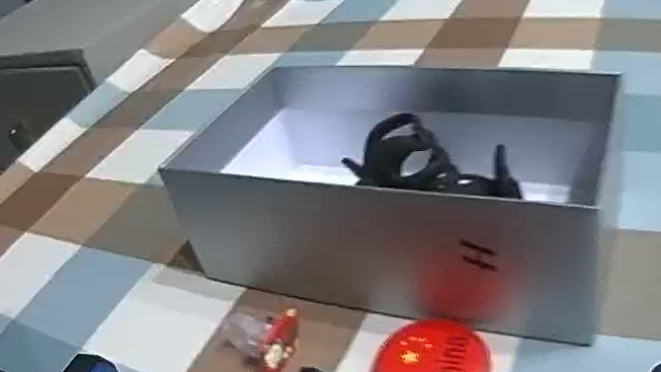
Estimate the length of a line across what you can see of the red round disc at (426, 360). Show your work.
True size: about 4.2 cm
Opposite edges: (376, 355), (490, 367)
Apparent size = sqrt((490 - 376)^2 + (367 - 355)^2) = 115 px
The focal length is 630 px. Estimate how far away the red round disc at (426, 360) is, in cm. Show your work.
Depth = focal length * true size / apparent size = 630 * 4.2 / 115 = 23.0 cm
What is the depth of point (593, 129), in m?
0.268
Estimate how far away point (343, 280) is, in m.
0.247
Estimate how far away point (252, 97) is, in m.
0.309
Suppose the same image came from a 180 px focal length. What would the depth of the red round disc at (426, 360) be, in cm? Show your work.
Depth = focal length * true size / apparent size = 180 * 4.2 / 115 = 6.6 cm
